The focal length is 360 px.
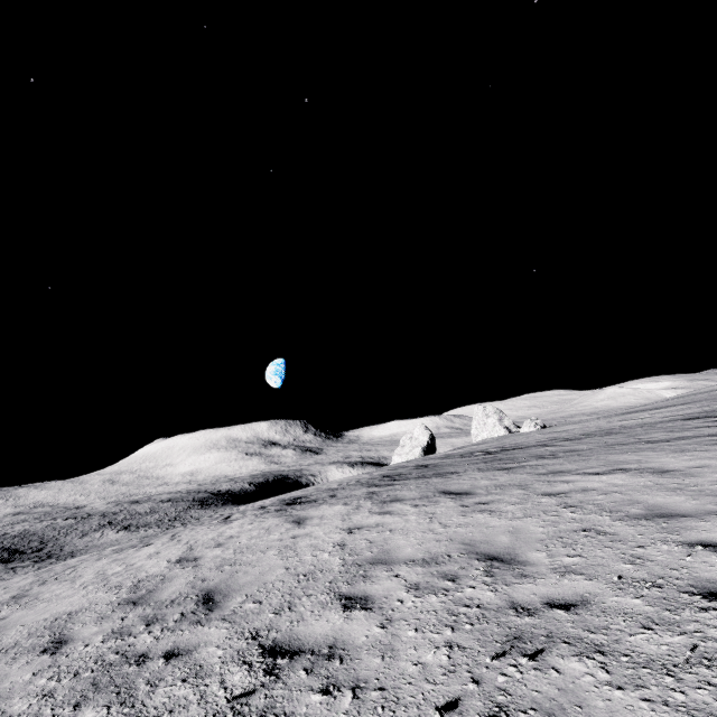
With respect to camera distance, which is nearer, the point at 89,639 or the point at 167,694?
the point at 167,694

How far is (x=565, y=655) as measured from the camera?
2.80 m

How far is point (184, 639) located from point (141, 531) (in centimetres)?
8655

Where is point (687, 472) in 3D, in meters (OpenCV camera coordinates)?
(6.23, 2.15, 6.79)

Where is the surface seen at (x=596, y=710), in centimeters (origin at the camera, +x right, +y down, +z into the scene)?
(151, 224, 228)

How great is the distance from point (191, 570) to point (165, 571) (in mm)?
794

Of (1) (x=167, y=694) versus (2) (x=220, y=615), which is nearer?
(1) (x=167, y=694)

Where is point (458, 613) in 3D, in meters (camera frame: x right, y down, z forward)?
(1.03, 2.61, 3.67)

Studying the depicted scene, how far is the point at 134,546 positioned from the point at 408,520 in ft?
38.5

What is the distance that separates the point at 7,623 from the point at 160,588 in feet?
9.01

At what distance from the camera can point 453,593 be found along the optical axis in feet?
13.4

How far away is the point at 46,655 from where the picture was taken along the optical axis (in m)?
4.57

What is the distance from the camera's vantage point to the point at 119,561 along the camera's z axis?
998 centimetres

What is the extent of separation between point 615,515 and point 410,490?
234 inches

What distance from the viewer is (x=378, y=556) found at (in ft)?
18.6

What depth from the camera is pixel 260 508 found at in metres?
15.8

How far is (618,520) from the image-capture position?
515cm

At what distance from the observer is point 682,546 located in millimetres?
4078

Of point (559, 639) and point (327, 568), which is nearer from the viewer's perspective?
point (559, 639)

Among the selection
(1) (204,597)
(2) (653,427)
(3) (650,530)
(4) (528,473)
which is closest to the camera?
(3) (650,530)

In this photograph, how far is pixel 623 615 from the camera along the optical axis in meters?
3.13

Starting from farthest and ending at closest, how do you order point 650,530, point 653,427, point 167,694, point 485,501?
point 653,427, point 485,501, point 650,530, point 167,694

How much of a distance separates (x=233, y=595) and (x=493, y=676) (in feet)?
13.1
